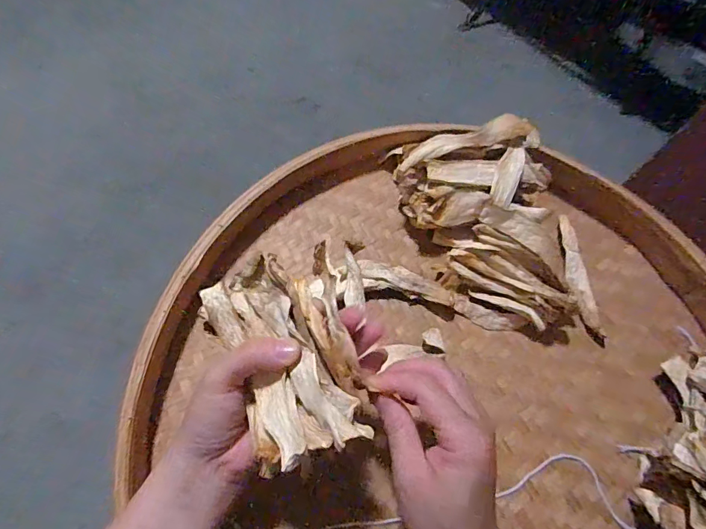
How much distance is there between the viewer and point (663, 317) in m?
0.455

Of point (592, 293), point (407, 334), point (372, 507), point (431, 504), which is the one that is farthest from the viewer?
point (592, 293)

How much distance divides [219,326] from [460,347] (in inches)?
9.25

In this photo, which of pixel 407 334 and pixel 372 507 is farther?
pixel 407 334

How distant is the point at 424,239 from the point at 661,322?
25.1cm

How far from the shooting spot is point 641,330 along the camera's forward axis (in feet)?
1.473

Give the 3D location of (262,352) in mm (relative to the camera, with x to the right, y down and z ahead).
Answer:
(-53, 52, 253)

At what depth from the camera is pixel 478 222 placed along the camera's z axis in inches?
17.13

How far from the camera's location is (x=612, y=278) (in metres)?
0.467

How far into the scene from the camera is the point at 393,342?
41.0 cm

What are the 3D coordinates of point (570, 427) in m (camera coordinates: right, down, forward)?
(0.191, 0.144, 0.392)

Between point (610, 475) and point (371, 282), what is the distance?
26.0 centimetres

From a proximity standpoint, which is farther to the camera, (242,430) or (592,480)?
(592,480)

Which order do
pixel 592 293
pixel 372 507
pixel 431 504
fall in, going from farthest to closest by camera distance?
pixel 592 293
pixel 372 507
pixel 431 504

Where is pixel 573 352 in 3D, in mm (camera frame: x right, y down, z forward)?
(211, 85, 426)

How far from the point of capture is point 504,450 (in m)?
0.380

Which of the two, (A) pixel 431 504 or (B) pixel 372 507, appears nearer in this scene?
(A) pixel 431 504

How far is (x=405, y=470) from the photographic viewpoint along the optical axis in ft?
0.874

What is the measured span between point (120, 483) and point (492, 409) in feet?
1.022

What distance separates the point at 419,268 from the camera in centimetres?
44.9

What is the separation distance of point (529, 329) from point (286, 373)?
27.0 centimetres

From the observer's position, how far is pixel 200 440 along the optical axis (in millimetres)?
265

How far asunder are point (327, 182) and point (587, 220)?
28.8 cm
